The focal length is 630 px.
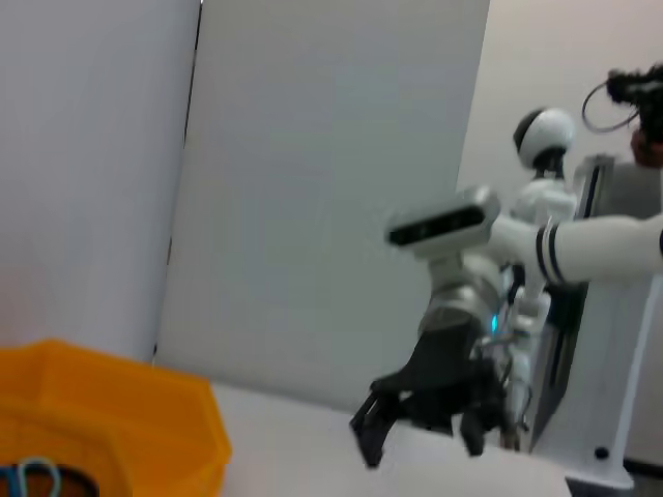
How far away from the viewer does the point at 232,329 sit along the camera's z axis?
0.929m

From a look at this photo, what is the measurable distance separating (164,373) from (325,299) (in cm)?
34.7

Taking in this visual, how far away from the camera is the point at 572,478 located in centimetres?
196.2

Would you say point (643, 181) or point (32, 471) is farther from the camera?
point (643, 181)

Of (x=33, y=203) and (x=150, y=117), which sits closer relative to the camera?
(x=33, y=203)

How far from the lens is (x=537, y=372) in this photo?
200.0 cm

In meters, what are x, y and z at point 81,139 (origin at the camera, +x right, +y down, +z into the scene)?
(-0.257, -0.118, 0.673)

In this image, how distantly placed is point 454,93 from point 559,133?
1.357 m

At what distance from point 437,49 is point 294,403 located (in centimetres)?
52.3

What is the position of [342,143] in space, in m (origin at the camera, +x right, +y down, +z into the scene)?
(0.025, -0.149, 0.873)

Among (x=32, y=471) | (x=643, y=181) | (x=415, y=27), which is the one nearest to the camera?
(x=32, y=471)

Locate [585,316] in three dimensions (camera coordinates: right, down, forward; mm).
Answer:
(810, 203, 1975)

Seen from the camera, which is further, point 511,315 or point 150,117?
point 511,315

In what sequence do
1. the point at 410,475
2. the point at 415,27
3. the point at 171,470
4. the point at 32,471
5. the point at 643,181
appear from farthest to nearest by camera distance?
1. the point at 643,181
2. the point at 415,27
3. the point at 410,475
4. the point at 171,470
5. the point at 32,471

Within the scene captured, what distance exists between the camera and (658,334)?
2.656 m

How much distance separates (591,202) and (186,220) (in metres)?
1.470

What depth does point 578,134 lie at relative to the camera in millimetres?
2713

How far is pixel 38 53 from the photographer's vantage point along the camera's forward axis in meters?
0.587

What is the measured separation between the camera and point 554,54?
106.83 inches

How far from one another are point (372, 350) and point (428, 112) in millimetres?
339

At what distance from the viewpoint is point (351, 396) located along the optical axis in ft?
2.987

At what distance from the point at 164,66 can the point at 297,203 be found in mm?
251

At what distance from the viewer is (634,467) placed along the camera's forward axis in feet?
8.854
